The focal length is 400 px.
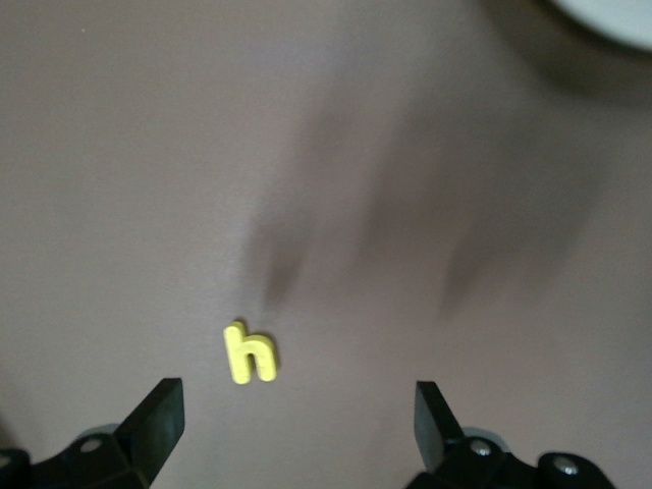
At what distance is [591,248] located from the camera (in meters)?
0.20

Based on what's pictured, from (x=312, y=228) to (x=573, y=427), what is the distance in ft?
0.59

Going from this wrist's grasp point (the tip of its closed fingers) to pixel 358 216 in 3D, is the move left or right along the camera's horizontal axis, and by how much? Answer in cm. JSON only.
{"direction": "right", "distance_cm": 2.6}

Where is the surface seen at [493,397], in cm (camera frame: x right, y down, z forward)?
(9.1, 8.4, 21.6)

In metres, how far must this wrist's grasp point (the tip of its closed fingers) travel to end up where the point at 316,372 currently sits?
0.06

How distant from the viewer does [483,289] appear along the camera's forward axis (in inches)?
8.11

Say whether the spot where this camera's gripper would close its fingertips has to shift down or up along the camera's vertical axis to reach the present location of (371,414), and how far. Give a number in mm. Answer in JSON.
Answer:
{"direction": "down", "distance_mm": 35}

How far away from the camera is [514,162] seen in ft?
0.64

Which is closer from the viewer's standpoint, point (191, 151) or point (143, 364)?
point (191, 151)

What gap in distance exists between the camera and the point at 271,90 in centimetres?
19.5

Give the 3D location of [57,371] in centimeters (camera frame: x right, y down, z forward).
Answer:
(-16.0, 7.4, 23.0)

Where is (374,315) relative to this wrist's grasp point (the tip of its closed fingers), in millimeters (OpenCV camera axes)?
(35, -23, 48)

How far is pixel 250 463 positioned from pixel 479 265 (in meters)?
0.17

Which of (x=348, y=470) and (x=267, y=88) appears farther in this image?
(x=348, y=470)

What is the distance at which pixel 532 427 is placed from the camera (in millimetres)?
218

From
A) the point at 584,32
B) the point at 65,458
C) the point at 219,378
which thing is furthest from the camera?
the point at 219,378

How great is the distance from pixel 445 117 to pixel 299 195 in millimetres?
82

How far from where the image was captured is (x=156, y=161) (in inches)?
8.07

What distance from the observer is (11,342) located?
22.8 cm

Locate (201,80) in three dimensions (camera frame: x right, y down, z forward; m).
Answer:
(-0.064, -0.083, 0.196)

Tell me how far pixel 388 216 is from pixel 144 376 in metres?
0.17

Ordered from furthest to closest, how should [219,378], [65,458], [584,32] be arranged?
[219,378] → [584,32] → [65,458]

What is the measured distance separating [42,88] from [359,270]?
0.621 feet

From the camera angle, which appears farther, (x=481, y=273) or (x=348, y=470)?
(x=348, y=470)

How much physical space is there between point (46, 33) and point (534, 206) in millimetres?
260

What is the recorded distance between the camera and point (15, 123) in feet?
0.68

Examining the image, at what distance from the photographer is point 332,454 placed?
8.97 inches
